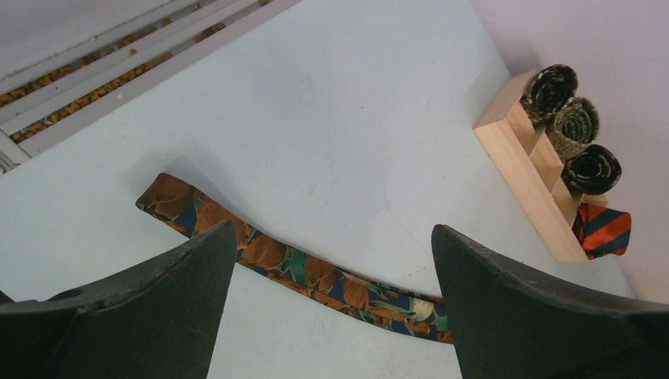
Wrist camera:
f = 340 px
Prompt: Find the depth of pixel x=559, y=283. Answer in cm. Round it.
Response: 8 cm

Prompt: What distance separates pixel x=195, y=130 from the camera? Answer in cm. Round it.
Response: 32 cm

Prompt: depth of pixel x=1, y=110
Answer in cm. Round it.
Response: 26 cm

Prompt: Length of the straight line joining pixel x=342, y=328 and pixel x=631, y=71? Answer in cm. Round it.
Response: 56 cm

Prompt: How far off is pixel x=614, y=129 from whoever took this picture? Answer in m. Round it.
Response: 0.57 m

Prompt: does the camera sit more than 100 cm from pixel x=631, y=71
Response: nope

